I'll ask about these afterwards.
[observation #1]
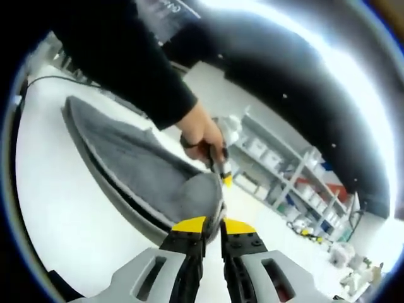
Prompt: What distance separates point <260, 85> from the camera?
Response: 9.0 feet

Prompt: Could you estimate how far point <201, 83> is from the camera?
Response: 10.0 feet

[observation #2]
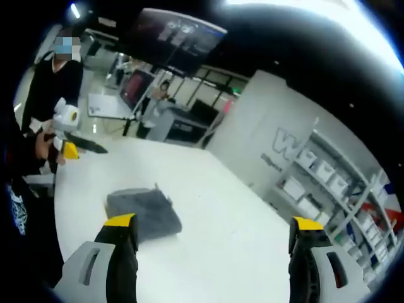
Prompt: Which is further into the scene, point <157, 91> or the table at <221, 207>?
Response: Point <157, 91>

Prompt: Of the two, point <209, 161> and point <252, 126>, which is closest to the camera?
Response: Point <209, 161>

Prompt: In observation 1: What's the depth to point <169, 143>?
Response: 2.4 feet

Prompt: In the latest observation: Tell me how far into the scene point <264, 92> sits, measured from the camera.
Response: 8.5 feet

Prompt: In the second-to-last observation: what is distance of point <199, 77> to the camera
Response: 9.9 feet

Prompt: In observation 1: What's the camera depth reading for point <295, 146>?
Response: 10.1 feet

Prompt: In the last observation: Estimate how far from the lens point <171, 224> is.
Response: 1.1 feet

